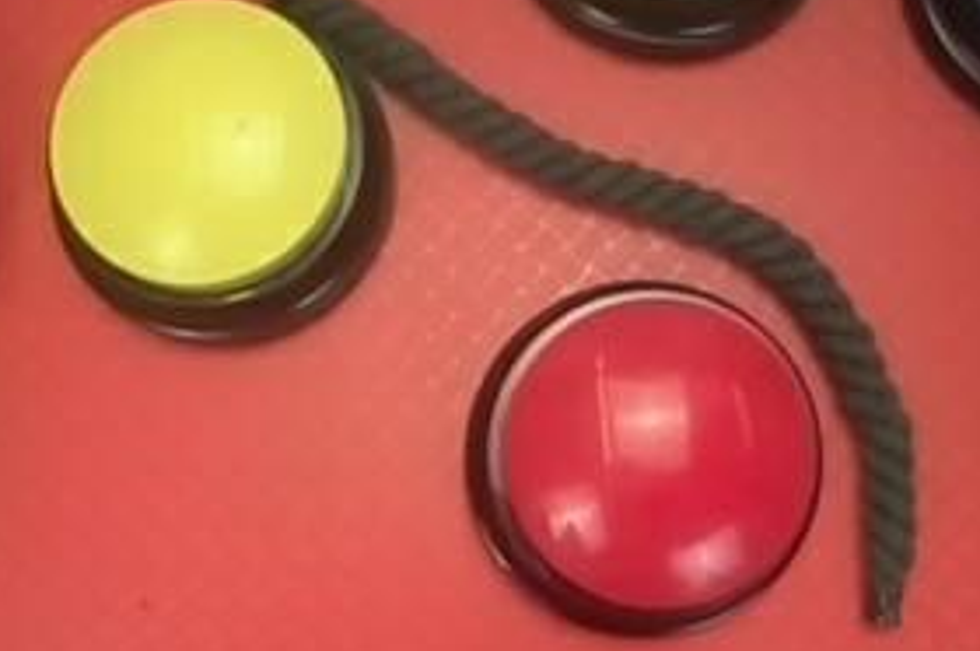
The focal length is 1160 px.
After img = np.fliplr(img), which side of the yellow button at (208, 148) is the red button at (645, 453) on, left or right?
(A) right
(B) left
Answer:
B
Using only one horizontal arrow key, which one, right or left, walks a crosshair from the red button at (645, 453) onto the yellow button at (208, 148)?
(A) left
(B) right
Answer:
A
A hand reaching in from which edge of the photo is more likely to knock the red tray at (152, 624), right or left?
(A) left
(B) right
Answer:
A
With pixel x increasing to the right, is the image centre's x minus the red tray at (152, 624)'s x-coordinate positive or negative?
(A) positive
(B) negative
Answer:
A
